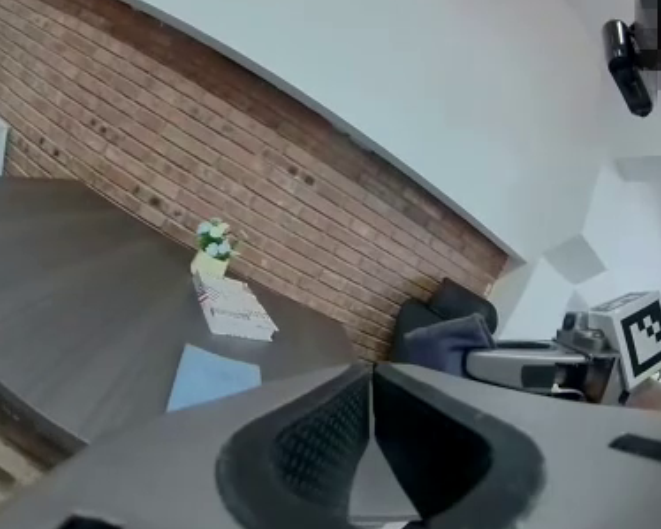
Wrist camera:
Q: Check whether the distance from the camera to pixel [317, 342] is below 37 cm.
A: No
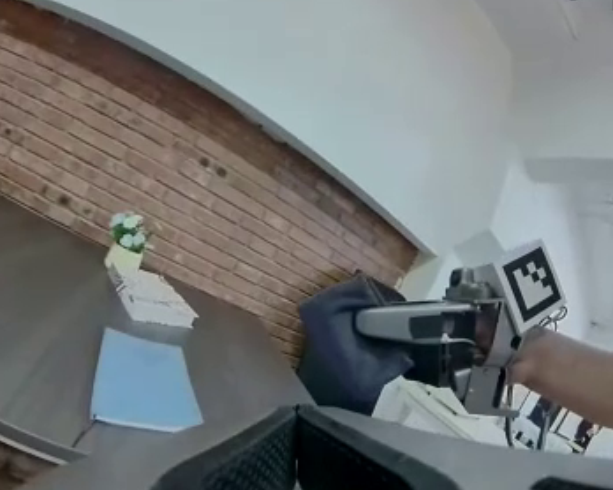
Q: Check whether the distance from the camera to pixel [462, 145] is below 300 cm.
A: Yes
